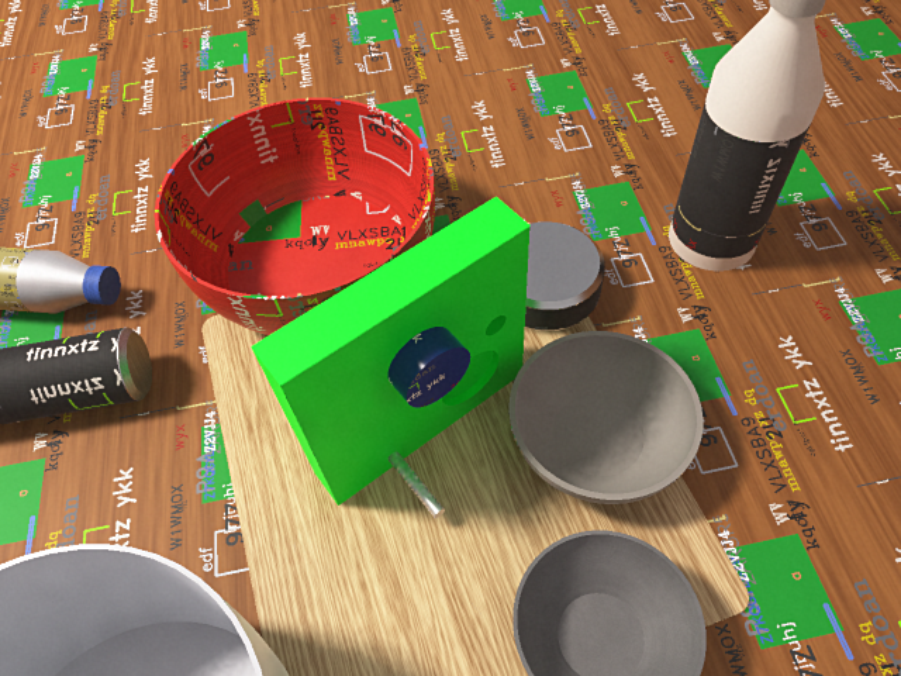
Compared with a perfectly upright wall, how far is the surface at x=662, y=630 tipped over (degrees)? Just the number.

43

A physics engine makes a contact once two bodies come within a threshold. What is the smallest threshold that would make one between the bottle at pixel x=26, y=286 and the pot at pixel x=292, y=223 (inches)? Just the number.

2.4

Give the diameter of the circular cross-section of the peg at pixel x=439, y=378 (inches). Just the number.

1.8

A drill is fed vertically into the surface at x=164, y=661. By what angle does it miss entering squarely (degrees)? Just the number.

0

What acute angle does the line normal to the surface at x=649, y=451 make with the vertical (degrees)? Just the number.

32

